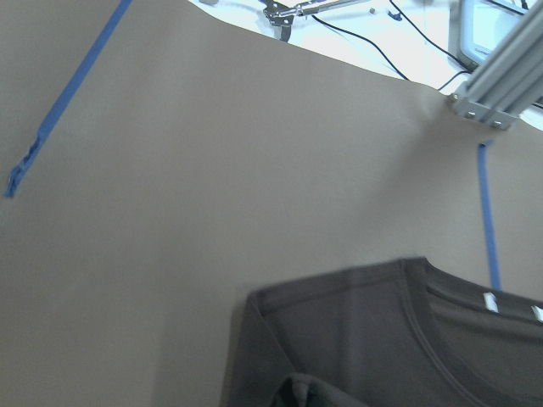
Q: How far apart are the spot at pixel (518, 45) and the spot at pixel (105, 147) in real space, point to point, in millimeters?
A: Between the spot at pixel (518, 45) and the spot at pixel (105, 147), the distance is 377 millimeters.
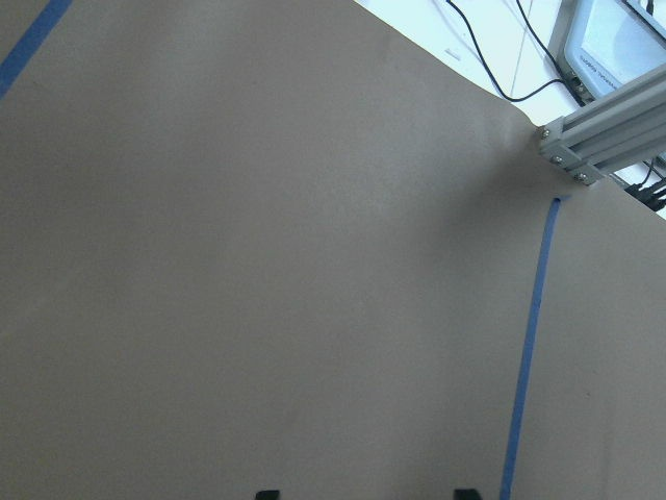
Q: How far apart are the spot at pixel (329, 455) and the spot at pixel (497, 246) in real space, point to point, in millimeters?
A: Between the spot at pixel (329, 455) and the spot at pixel (497, 246), the distance is 214 millimeters.
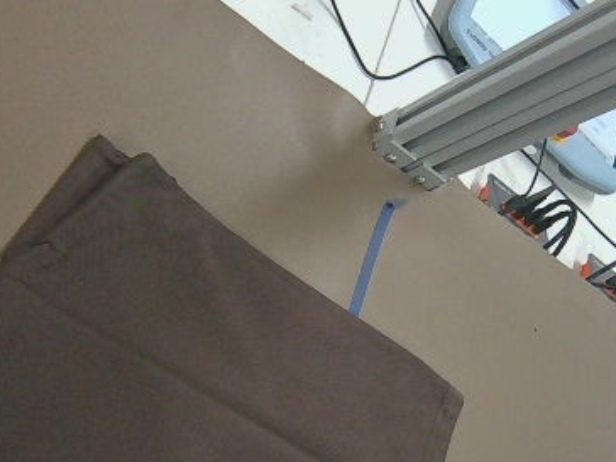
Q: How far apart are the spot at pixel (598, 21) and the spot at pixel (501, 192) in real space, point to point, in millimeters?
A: Between the spot at pixel (598, 21) and the spot at pixel (501, 192), the distance is 367 millimeters.
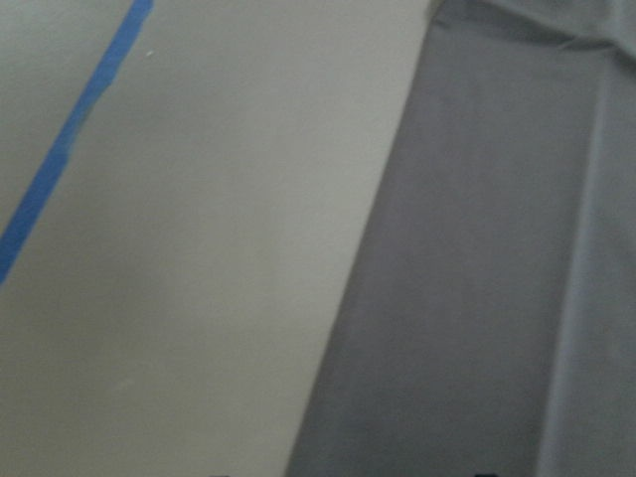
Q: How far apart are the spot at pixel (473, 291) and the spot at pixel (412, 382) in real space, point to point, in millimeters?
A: Between the spot at pixel (473, 291) and the spot at pixel (412, 382), the distance is 57 millimeters.
